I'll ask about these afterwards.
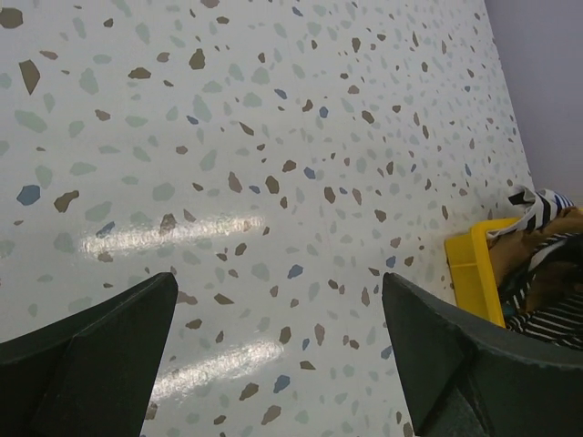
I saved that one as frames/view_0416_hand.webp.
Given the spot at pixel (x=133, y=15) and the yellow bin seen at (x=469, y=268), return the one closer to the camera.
The spot at pixel (x=133, y=15).

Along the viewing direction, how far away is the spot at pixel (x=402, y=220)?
450 millimeters.

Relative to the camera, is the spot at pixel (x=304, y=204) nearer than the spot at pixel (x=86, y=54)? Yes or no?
No.

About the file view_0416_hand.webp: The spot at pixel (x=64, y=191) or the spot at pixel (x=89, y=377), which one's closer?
The spot at pixel (x=89, y=377).

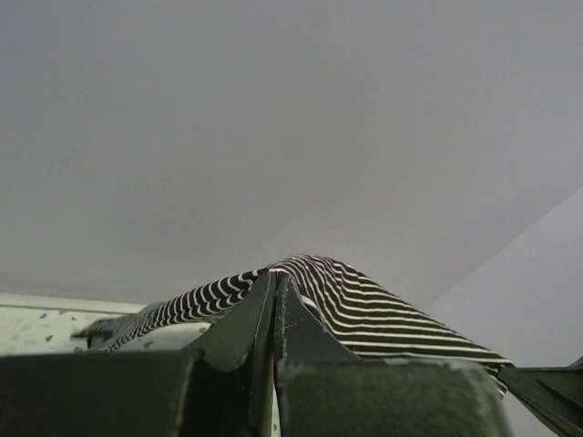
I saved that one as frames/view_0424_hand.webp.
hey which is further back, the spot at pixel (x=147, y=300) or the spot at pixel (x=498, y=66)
The spot at pixel (x=147, y=300).

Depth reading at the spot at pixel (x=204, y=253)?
625 millimeters.

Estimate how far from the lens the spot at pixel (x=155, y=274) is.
636 millimeters.

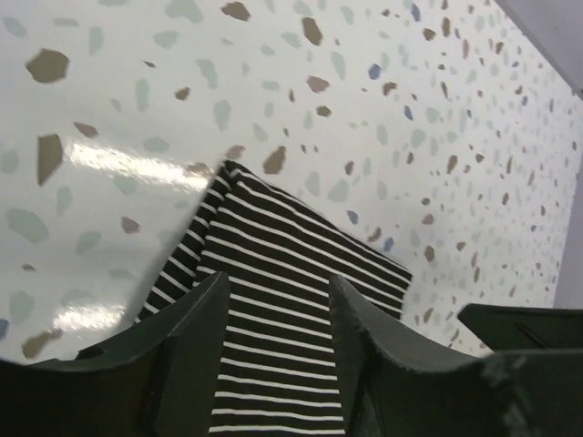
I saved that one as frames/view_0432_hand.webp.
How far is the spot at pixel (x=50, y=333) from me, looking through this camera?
188 millimeters.

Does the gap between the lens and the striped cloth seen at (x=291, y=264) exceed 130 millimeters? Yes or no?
Yes.

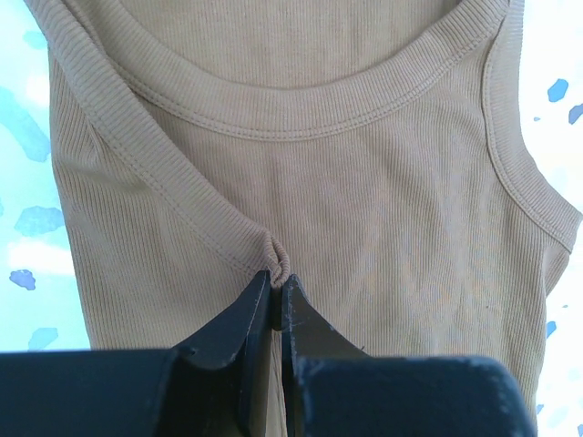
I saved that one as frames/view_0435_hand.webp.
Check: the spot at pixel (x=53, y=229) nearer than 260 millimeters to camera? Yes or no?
Yes.

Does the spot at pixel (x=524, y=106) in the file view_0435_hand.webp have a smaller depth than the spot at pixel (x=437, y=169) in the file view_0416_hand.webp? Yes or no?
Yes.

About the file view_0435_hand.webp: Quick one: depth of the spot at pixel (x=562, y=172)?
219 millimeters.

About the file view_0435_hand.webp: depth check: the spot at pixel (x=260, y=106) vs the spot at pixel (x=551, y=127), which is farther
The spot at pixel (x=551, y=127).

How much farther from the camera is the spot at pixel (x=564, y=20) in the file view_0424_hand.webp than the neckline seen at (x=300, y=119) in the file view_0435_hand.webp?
289 millimeters.

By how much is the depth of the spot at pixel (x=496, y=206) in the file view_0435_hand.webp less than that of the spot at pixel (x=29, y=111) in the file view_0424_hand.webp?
175 millimeters.

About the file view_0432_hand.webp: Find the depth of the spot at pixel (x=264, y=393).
262 millimeters.

